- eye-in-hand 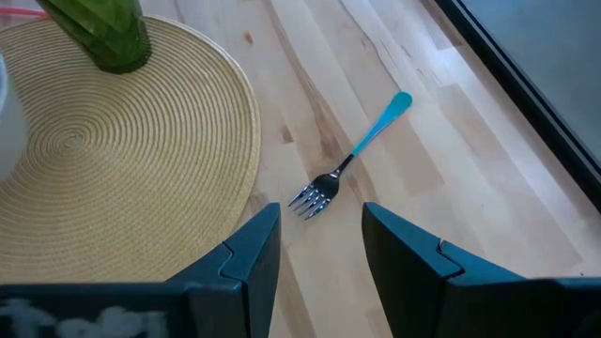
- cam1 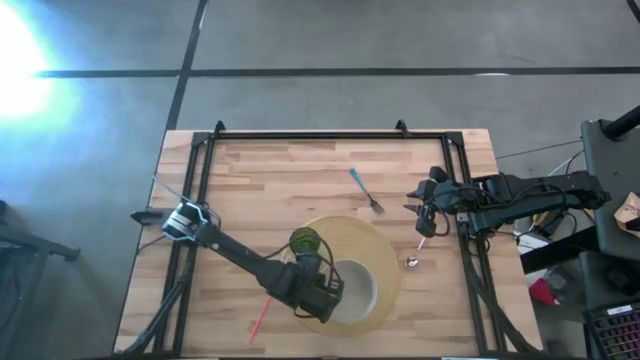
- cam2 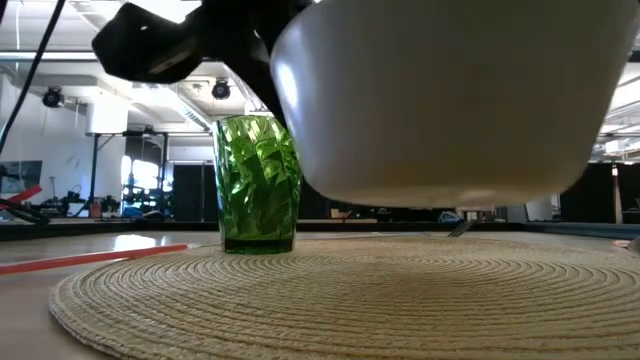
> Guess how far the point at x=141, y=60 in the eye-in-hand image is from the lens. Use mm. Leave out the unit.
333
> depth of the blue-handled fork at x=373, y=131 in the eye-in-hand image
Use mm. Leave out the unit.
331
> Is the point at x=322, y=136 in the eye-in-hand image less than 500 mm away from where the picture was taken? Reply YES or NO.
YES
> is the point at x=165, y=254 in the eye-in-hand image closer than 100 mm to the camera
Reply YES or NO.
NO
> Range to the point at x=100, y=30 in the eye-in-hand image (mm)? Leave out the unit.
278
